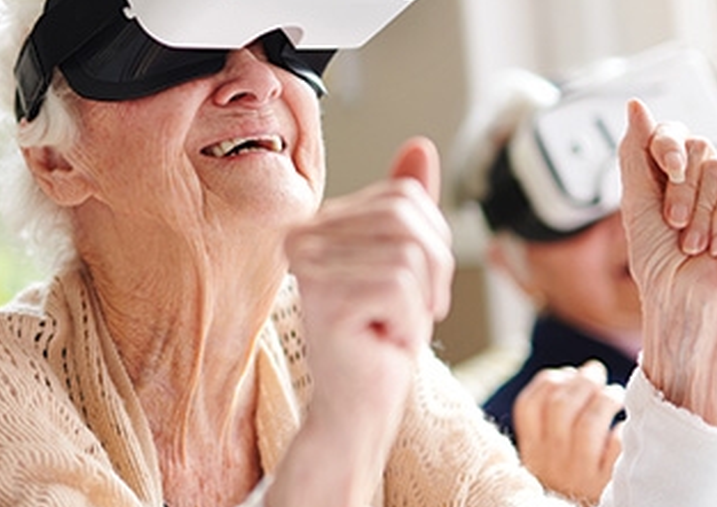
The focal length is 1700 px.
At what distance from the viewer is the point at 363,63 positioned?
9.95 feet

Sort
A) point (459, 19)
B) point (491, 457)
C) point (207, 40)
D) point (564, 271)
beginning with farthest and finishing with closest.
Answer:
point (459, 19) → point (564, 271) → point (491, 457) → point (207, 40)

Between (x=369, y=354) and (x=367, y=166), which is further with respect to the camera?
(x=367, y=166)

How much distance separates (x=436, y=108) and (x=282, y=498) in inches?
83.2

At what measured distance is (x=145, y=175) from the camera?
1269mm

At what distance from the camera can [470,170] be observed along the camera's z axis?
2394mm

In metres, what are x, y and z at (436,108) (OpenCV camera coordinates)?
(0.13, -0.25, 2.95)

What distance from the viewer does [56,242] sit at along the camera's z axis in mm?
1396

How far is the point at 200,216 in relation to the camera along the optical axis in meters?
1.27

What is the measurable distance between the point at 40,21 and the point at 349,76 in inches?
70.8

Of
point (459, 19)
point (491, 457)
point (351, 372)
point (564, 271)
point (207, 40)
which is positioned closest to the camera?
point (351, 372)

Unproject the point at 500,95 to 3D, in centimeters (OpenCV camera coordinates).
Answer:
(20, -22, 236)

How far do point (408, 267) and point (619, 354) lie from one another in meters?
1.35

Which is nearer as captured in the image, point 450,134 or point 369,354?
point 369,354

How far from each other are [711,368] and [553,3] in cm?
192

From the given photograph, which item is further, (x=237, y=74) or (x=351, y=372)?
(x=237, y=74)

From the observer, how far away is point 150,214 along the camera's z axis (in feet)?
4.22

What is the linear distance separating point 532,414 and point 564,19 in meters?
1.47

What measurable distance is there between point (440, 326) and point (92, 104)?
1852 mm

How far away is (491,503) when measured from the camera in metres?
1.38

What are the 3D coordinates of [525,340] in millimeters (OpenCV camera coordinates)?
(285, 149, 2922)

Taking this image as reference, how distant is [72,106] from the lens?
1306 millimetres

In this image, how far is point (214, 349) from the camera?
1.34m
